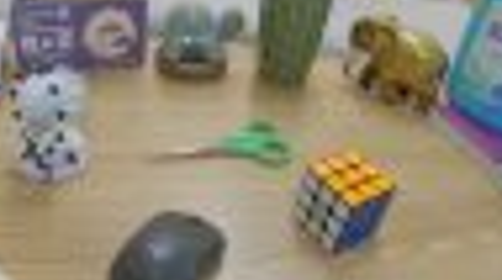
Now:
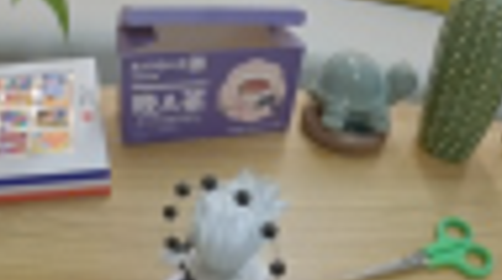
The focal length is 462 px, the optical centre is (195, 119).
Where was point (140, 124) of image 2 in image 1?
[27, 59]
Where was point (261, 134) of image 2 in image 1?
[121, 66]
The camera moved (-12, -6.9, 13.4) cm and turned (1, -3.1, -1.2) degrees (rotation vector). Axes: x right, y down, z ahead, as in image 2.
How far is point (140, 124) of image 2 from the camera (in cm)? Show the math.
Match in image 1: (27, 59)
Lens distortion: too large to triangulate
Depth ≈ 39.4 cm
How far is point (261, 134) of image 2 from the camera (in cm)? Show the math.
Match in image 1: (121, 66)
Lens distortion: small
With the camera's turn undone = (121, 66) rotated by (-1, 3.1, 1.2) degrees = (148, 73)
Shift in x = 148 - 261 = -113 px
Pixels from centre = 148 - 195 = -47 px
Depth = (focal length × move right - pixels from centre × move ahead) / shift = (462 × (-12) - (-47) × 13.4) / (-113) = (-5544 - (-629.8)) / (-113) = -4914.2 / (-113) = 43.5 cm
